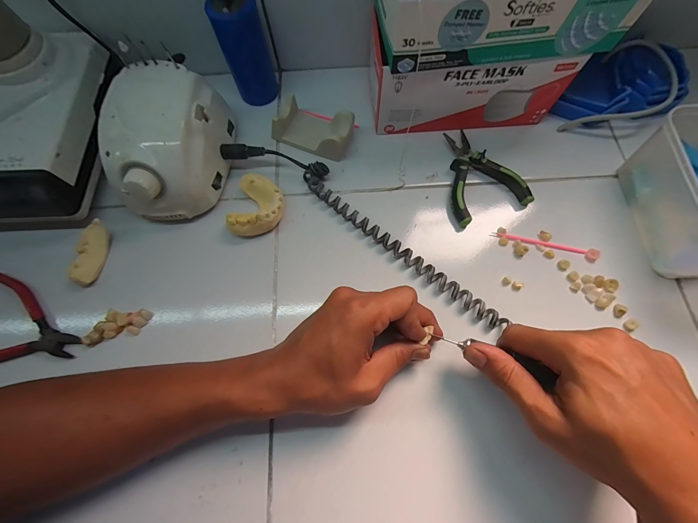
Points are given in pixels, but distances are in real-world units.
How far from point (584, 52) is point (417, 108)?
15.4 cm

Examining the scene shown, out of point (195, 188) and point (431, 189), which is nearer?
point (195, 188)

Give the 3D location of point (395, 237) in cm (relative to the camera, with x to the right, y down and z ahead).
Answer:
(4.8, -2.5, 30.6)

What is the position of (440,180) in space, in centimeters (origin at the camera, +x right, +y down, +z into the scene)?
(10.5, -9.3, 33.8)

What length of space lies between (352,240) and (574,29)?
0.869ft

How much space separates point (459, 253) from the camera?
1.007 feet

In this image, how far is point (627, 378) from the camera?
0.18 m

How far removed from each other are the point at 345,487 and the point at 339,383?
0.11 metres

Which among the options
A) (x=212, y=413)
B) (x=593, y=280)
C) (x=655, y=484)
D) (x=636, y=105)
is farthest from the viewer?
(x=636, y=105)

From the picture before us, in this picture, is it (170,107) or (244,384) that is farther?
(170,107)

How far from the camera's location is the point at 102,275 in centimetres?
32.1

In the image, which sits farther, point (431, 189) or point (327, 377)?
point (431, 189)

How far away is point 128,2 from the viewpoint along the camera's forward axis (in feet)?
1.11

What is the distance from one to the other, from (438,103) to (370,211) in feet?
0.44

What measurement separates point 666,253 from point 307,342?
36.1 centimetres

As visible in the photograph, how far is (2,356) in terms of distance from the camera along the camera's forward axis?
0.27 metres

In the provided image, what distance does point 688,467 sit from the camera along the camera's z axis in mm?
154

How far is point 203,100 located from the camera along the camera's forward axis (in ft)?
0.96

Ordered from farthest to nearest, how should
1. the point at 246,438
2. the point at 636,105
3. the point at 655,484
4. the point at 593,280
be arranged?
the point at 636,105
the point at 593,280
the point at 246,438
the point at 655,484

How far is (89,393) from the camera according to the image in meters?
0.21

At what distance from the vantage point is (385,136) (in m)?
0.35

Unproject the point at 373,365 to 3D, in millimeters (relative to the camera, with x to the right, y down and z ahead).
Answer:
(19, 81, 230)

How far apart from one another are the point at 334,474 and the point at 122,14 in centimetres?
52.3
